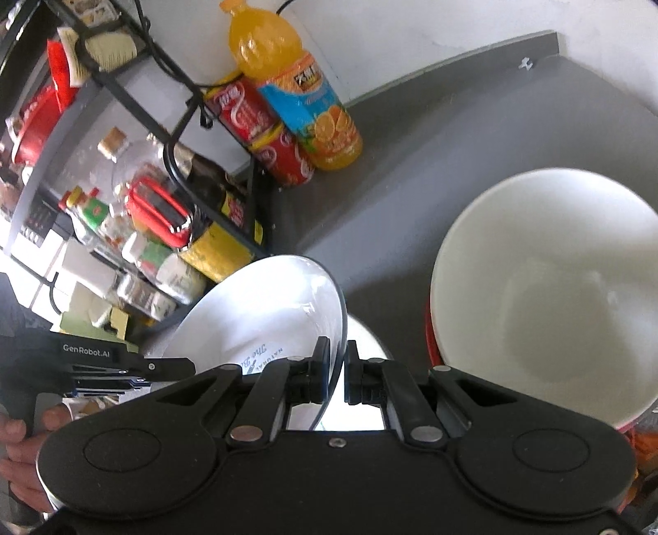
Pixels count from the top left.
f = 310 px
Locate an orange juice bottle and estimate the distance from the camera (centimeters).

(300, 95), 31.6 cm

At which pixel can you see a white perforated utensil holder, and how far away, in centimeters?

I can't spot any white perforated utensil holder.

Could you estimate how far the white bowl at (551, 296) is from the camera, in centimeters? Tell me briefly.

18.5 cm.

